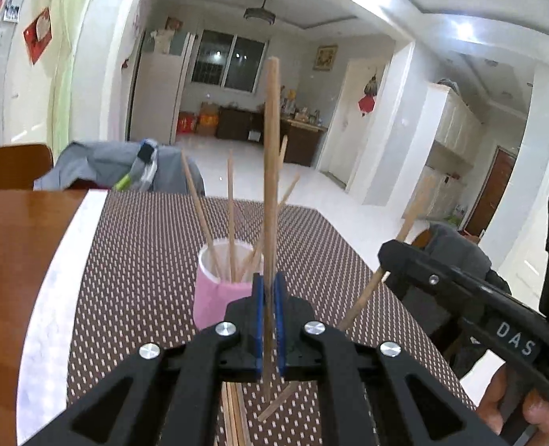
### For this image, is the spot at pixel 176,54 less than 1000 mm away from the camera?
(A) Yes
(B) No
B

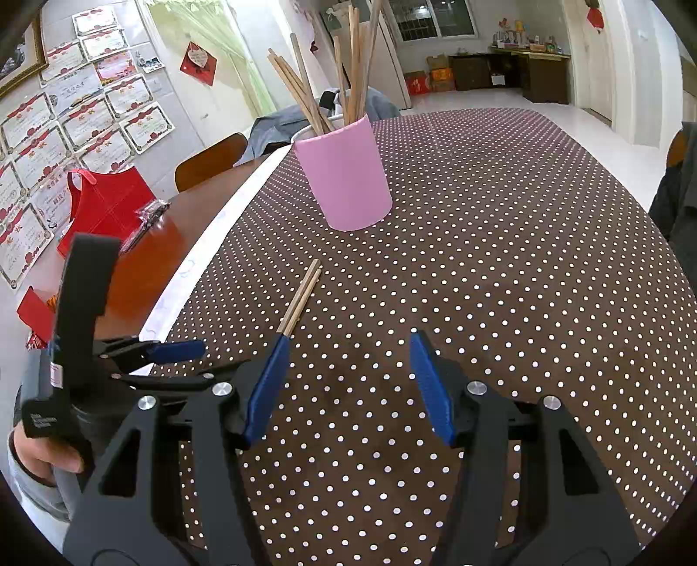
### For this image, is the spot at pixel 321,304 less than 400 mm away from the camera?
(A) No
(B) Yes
B

